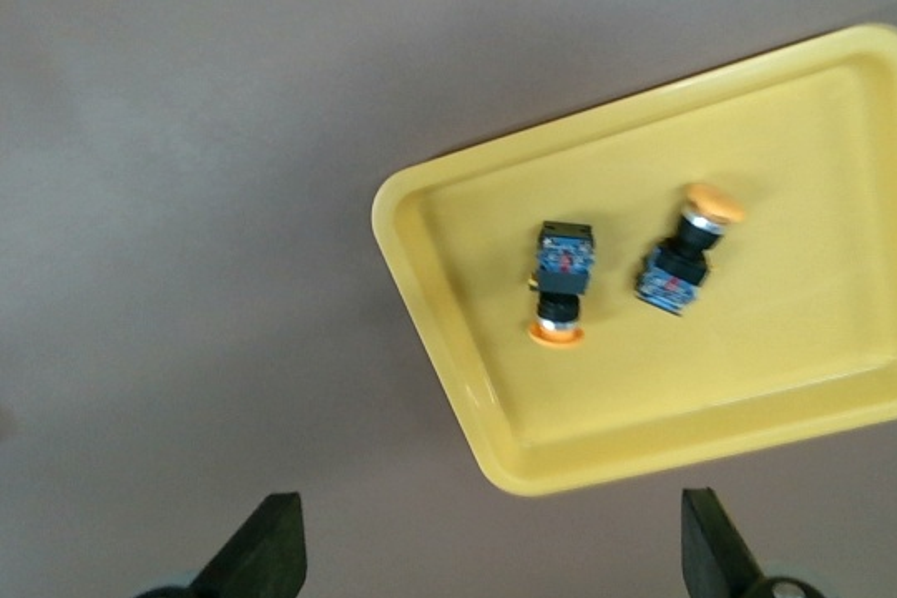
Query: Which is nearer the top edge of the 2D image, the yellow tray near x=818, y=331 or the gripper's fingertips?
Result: The yellow tray near x=818, y=331.
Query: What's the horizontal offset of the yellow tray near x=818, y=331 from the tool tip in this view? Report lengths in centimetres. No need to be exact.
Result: 21 centimetres right.
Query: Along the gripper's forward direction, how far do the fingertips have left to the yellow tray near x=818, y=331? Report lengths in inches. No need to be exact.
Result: 11 inches.
